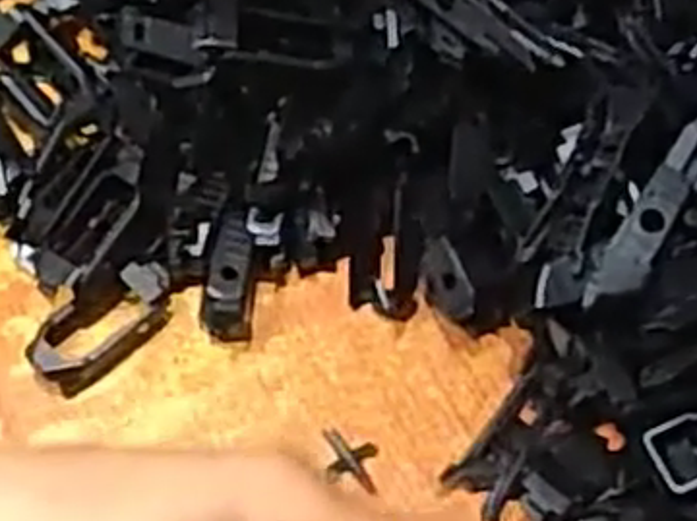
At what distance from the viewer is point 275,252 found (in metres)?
0.405

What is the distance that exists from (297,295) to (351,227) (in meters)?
0.029

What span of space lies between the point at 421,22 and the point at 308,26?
37 mm

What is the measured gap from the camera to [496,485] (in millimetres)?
389

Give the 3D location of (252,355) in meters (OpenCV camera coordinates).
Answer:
(-0.032, 0.031, 0.406)

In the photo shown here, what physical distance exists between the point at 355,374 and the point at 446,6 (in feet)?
0.401

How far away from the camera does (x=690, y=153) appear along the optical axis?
14.56 inches

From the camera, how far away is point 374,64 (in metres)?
0.401

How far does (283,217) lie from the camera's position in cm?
40.2

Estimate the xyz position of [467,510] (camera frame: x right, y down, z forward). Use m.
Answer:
(0.037, 0.079, 0.389)

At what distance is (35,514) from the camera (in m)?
0.275

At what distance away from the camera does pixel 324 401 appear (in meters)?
0.400

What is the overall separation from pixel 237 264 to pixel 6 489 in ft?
0.440

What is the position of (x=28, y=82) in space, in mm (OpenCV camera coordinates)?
(-114, -63, 439)

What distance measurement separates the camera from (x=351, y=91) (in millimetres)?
393

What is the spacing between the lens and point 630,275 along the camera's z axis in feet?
1.173
